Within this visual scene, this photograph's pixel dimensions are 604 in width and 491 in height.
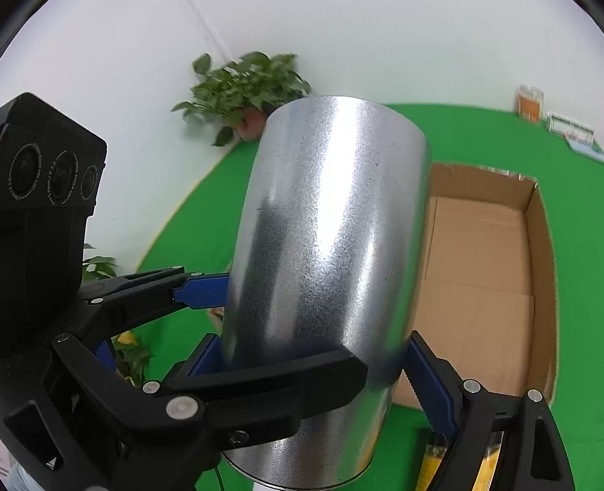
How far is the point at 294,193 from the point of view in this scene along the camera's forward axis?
86mm

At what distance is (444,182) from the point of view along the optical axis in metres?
0.352

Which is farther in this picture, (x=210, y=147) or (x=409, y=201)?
(x=210, y=147)

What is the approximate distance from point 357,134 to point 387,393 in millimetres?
101

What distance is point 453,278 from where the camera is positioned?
0.290 m

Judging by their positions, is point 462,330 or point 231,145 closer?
point 462,330

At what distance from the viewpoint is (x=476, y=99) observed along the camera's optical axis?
54.5cm

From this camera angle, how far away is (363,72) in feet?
2.181

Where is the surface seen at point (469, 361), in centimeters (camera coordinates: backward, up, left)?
(-22.4, -13.2, -19.8)

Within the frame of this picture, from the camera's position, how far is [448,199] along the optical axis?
1.205ft

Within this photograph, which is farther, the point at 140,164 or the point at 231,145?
the point at 231,145

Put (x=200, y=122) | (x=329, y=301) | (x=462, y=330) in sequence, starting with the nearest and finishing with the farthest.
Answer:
(x=329, y=301), (x=462, y=330), (x=200, y=122)

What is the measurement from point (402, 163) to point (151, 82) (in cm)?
94.0

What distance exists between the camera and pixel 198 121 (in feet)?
2.718

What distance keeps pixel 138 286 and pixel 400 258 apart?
0.117 metres

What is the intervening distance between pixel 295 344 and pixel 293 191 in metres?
0.052

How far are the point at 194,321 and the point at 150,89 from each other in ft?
2.553

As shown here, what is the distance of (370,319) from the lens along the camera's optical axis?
0.079m

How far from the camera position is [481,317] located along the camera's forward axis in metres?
0.244

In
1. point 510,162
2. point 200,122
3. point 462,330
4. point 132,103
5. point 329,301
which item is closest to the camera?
point 329,301

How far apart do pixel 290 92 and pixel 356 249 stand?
882mm

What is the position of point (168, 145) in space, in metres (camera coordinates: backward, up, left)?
(-0.761, 0.370, 0.479)

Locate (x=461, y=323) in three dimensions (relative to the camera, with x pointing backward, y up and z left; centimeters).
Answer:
(-25.3, -9.3, -19.6)
